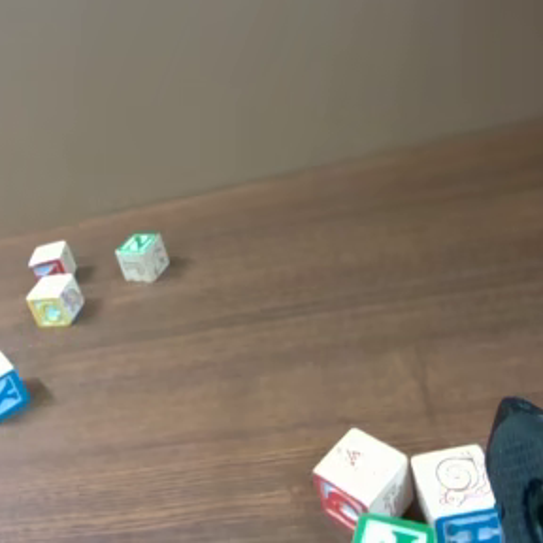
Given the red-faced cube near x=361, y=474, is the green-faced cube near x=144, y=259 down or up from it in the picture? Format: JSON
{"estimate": "up"}
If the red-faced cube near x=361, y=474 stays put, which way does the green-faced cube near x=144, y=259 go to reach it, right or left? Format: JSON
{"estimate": "right"}
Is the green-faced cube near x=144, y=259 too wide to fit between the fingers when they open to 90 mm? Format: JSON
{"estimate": false}
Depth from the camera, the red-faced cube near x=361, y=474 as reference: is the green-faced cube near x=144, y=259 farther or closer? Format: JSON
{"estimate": "farther"}
